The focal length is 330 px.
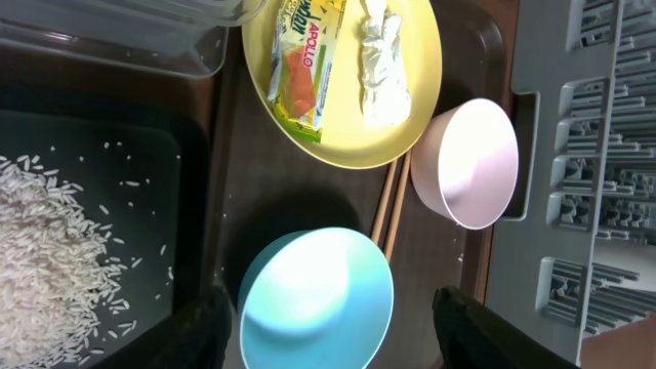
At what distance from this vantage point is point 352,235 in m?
0.238

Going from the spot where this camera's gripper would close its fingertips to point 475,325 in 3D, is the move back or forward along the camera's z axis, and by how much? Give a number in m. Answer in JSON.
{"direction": "back", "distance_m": 0.023}

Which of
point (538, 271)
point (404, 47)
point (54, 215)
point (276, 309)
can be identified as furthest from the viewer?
point (538, 271)

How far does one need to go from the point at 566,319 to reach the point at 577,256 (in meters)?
0.065

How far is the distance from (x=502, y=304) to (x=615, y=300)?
0.185 meters

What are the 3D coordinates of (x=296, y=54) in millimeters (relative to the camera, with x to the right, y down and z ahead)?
(-25, -96, 245)

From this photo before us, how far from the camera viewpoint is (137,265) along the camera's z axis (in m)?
0.207

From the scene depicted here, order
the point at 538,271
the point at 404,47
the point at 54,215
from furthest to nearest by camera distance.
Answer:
1. the point at 538,271
2. the point at 404,47
3. the point at 54,215

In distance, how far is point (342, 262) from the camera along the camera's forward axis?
276 millimetres

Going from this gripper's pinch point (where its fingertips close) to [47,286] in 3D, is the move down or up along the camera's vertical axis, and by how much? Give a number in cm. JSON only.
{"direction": "down", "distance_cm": 2.0}

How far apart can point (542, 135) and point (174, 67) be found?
372 millimetres

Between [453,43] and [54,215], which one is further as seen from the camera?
[453,43]

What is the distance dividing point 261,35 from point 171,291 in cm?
18.2

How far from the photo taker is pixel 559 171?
0.354 meters

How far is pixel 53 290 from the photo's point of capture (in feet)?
0.584

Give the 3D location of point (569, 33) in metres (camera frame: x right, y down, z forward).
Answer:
(0.259, -0.165, 0.357)

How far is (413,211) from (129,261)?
0.793 feet

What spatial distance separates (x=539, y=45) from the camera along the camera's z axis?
1.252ft

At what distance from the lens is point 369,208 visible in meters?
0.300

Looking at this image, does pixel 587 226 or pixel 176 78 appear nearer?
pixel 176 78

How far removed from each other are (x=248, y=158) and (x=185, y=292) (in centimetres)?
10.0

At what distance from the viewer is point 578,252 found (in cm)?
33.1

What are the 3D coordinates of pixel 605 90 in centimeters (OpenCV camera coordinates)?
(27.1, -9.3, 32.5)

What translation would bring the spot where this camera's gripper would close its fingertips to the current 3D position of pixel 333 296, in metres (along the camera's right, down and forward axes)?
(0.004, 0.061, 0.186)

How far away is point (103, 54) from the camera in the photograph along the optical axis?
0.188 meters

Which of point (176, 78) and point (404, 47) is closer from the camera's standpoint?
point (176, 78)

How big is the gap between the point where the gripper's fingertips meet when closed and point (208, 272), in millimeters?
156
